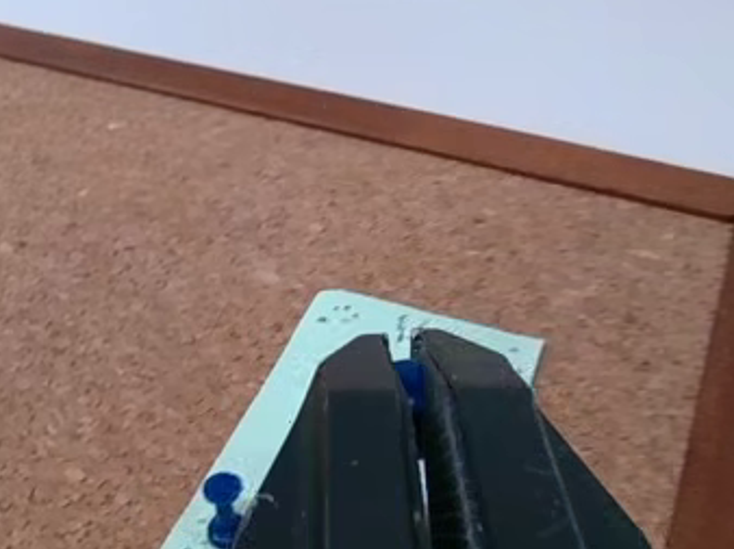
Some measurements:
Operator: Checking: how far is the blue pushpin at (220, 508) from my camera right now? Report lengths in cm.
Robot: 14.2
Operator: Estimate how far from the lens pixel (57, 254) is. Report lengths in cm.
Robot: 20.4
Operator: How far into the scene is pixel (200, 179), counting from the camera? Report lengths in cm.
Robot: 22.9
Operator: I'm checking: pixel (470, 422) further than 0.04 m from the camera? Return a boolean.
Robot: true
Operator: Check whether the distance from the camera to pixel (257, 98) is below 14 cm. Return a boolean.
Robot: false
